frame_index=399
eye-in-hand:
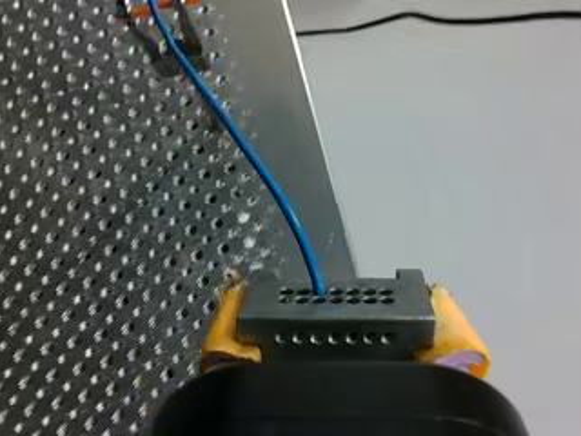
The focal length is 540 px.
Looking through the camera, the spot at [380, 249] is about 0.408 m away.
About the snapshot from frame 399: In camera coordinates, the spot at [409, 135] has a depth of 0.421 m.
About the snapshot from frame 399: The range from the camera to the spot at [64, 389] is 0.405 m.
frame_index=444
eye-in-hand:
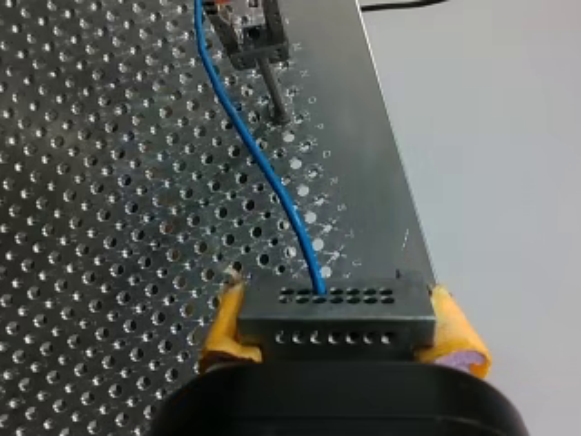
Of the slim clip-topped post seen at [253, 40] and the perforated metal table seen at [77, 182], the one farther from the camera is the perforated metal table.
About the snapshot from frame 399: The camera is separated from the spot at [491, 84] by 0.427 m.
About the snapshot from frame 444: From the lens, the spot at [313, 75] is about 0.393 m away.
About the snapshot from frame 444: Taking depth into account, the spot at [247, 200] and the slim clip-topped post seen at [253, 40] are 0.138 m apart.
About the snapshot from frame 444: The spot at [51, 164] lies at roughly 0.403 m from the camera.
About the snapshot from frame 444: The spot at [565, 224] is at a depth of 0.369 m.
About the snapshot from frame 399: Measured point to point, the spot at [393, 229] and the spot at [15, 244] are 0.281 m apart.
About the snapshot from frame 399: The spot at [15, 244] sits 0.421 m from the camera.
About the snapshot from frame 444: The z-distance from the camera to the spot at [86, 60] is 0.410 m.
